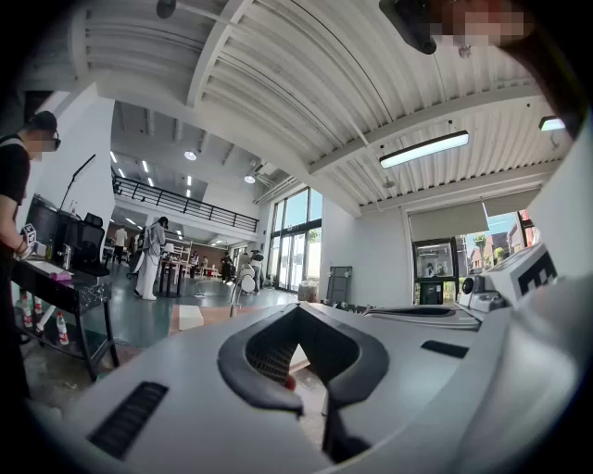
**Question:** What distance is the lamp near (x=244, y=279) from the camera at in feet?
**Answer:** Estimated at 1.6 ft.

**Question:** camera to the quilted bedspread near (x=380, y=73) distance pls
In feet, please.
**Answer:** I don't see the quilted bedspread anywhere in the frame.

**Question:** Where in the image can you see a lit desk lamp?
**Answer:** This photo doesn't show any lit desk lamp.

